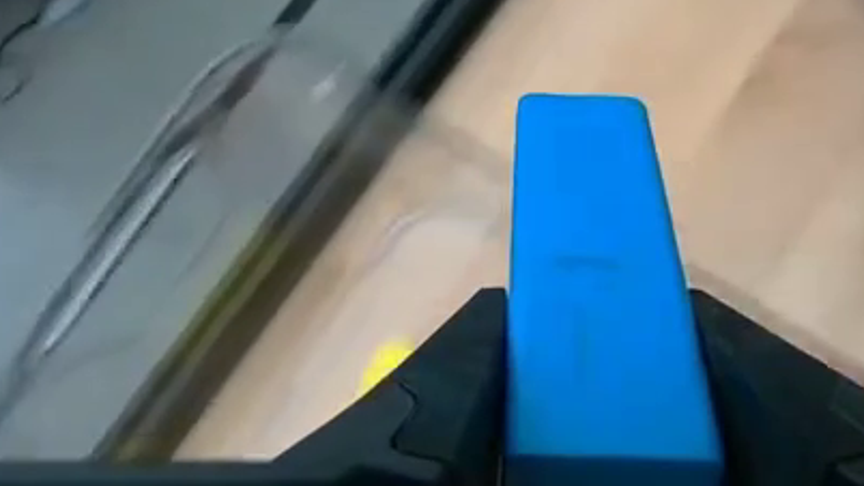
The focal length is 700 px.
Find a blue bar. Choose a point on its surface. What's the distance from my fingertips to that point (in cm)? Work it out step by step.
Where the fingertips would meet: at (588, 332), depth ≈ 11.0 cm
Blue bar: at (581, 248), depth ≈ 10.1 cm
Forward = object depth - fingertip depth = 10.1 - 11.0 = -0.9 cm
Right of the fingertips ≈ -0.2 cm
Down from the fingertips ≈ -1.4 cm
Straight-line distance = √(forward² + right² + down²) = √((-0.9)² + (-0.2)² + (-1.4)²) = 1.7 cm
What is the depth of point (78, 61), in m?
1.842
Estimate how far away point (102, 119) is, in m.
1.729
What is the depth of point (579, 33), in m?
0.290
